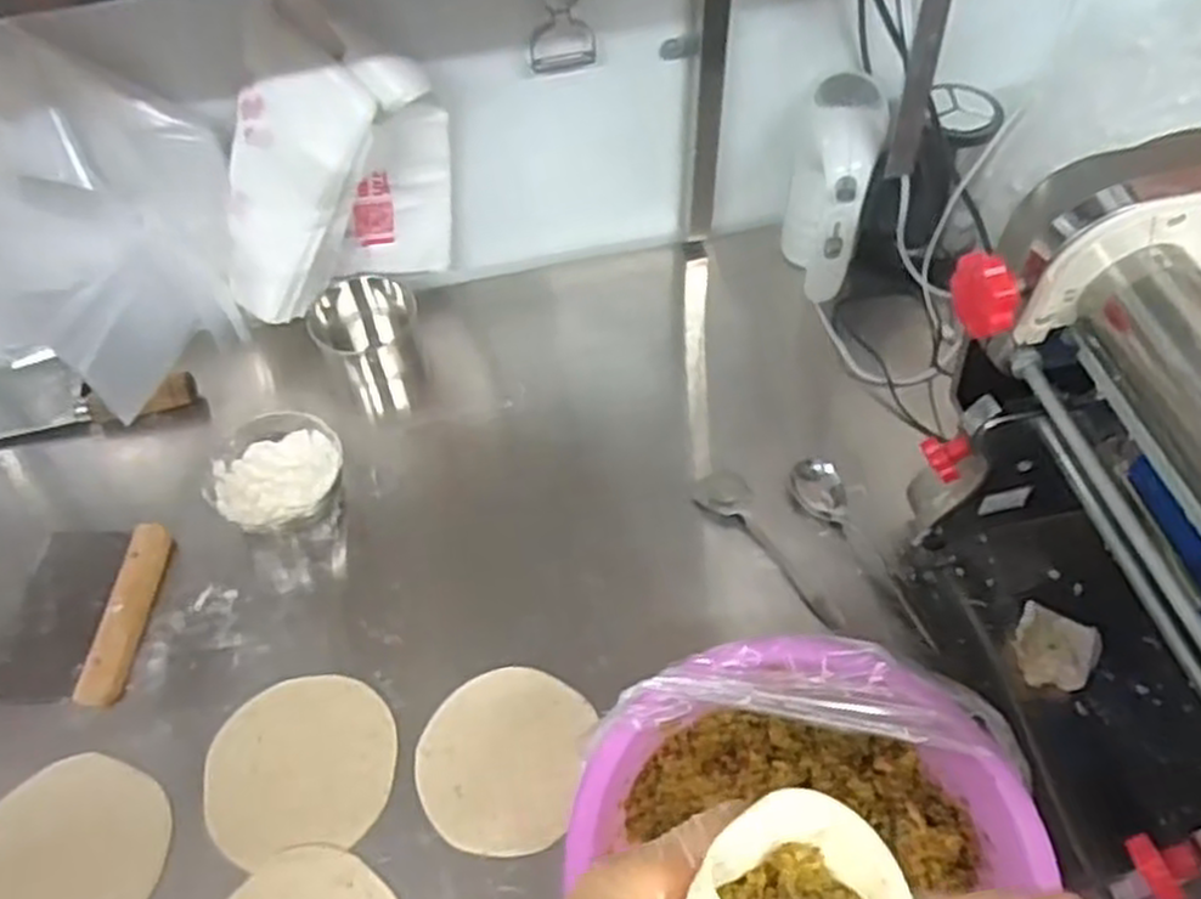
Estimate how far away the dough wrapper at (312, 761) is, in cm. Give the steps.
Edge pixels: (373, 689), (228, 859)
True size ≈ 16.1 cm
Apparent size = √((373 - 228)² + (859 - 689)²) = 223 px
Focal length ≈ 930 px
Depth = focal length · true size / apparent size = 930 · 16.1 / 223 = 67.1 cm
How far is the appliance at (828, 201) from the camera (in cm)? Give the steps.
Edge pixels: (869, 76), (807, 297)
True size ≈ 21.6 cm
Apparent size = √((869 - 807)² + (297 - 76)²) = 230 px
Depth = focal length · true size / apparent size = 930 · 21.6 / 230 = 87.3 cm
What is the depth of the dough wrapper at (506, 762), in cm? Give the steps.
Edge pixels: (509, 666), (509, 858)
True size ≈ 13.7 cm
Apparent size = 858 - 666 = 192 px
Depth = focal length · true size / apparent size = 930 · 13.7 / 192 = 66.4 cm
